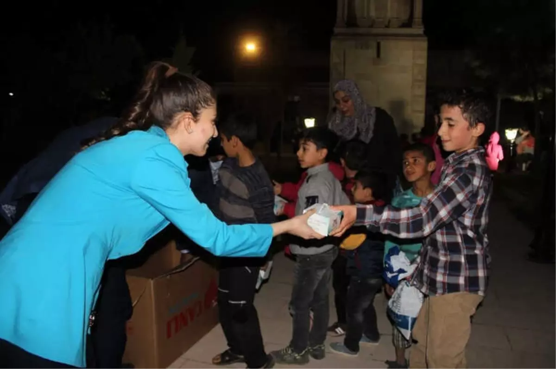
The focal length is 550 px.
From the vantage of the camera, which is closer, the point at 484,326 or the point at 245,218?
the point at 245,218

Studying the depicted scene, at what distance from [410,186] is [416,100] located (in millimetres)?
4281

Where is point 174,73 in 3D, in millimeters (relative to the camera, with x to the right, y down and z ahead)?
(-453, -490, 2416)

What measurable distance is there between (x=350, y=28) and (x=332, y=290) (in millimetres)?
7058

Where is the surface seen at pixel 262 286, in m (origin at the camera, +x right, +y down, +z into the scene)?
(-0.18, 1.17, 6.25)

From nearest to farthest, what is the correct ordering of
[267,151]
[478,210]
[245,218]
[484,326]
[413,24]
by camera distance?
1. [478,210]
2. [245,218]
3. [484,326]
4. [413,24]
5. [267,151]

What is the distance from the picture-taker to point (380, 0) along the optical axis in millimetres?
11297

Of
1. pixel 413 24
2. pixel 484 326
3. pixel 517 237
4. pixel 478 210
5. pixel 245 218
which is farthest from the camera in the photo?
pixel 413 24

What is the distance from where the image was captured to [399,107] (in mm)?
11742

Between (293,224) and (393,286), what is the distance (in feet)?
4.96

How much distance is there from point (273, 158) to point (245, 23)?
12.1 m

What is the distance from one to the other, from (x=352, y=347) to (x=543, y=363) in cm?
154

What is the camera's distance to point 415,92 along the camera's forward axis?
11.7 meters

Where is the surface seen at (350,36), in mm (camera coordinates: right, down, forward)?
(1507, -3096, 11492)

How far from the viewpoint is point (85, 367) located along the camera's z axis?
221 cm

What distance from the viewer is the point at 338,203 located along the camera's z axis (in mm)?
4051

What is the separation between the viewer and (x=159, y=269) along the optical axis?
4.70 metres

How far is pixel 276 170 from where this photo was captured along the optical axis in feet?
56.6

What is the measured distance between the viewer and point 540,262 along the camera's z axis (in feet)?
24.4

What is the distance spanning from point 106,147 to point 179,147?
1.19 ft

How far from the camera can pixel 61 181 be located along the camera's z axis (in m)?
2.03

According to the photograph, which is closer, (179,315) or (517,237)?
(179,315)

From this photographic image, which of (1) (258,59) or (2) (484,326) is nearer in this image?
(2) (484,326)
